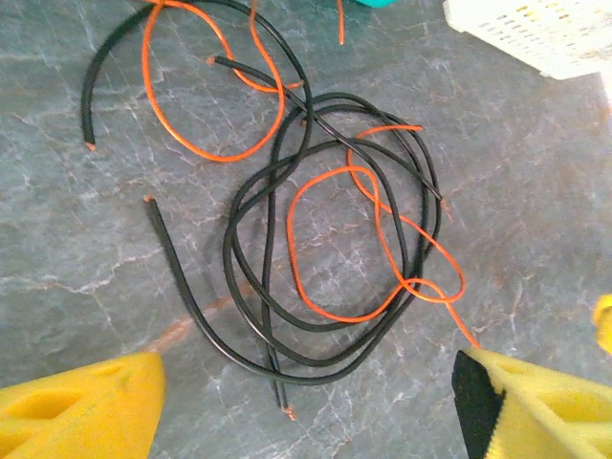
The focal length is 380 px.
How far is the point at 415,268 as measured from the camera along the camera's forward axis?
0.212 m

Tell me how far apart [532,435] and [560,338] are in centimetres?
29.4

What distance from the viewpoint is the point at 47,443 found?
57mm

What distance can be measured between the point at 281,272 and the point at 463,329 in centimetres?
13.1

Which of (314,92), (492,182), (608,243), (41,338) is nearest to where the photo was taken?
(41,338)

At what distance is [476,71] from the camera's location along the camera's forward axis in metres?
0.308

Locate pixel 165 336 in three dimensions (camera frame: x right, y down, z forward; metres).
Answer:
(-0.049, 0.038, 0.135)

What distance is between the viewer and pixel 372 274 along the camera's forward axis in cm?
19.7

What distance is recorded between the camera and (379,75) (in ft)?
0.769

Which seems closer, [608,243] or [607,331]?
[607,331]

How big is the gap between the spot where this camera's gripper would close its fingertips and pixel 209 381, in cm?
6.2

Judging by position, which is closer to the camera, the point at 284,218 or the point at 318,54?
the point at 284,218

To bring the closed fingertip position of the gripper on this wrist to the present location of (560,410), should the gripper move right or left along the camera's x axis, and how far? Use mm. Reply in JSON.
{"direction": "right", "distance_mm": 48}

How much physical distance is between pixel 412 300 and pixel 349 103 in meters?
0.115

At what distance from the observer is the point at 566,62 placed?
1.123 feet

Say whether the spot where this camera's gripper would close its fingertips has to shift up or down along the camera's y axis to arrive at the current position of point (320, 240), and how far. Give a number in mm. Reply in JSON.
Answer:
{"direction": "up", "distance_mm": 30}

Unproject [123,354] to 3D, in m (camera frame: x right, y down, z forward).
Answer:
(-0.060, 0.042, 0.126)

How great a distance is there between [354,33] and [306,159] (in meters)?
0.099

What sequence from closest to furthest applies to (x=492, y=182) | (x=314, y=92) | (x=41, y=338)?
(x=41, y=338) → (x=314, y=92) → (x=492, y=182)

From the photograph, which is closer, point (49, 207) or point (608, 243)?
point (49, 207)

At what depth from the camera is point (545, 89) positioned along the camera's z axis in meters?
0.386

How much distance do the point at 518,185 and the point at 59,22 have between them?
1.052 ft

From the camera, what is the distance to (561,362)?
29.0 cm

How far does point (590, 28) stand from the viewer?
11.00 inches

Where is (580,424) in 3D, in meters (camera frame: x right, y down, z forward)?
(0.045, 0.031, 0.060)

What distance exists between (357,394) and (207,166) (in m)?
0.124

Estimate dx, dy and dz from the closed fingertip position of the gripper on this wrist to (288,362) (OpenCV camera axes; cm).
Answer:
(-0.7, 2.2, 6.6)
